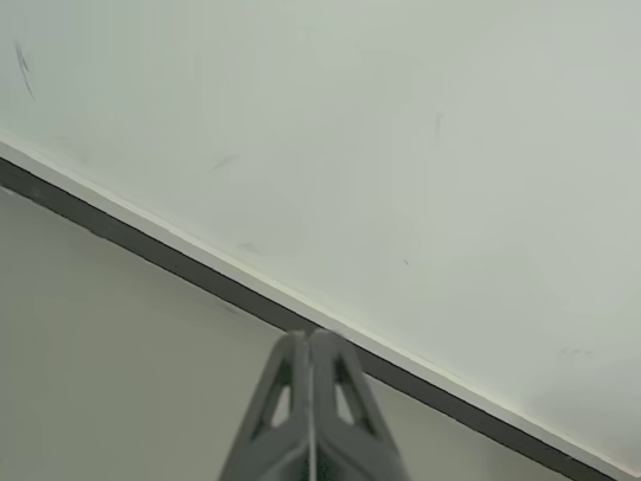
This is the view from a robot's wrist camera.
Camera-to-spot at pixel x=348, y=165 range?
Options: 273cm | 72cm | 140cm
72cm
The spot at pixel x=348, y=165 is how far from the spot at pixel x=539, y=124?
Options: 33cm | 22cm
22cm
For the log: distance between the spot at pixel x=135, y=273 and the spot at pixel x=576, y=84?
Options: 117cm | 59cm | 83cm
59cm
So how far is the spot at pixel x=435, y=134 from the spot at pixel x=10, y=161?
Options: 54cm | 117cm
54cm
Report the depth value at the spot at pixel x=539, y=124.
Options: 12cm | 38cm | 22cm | 68cm
68cm
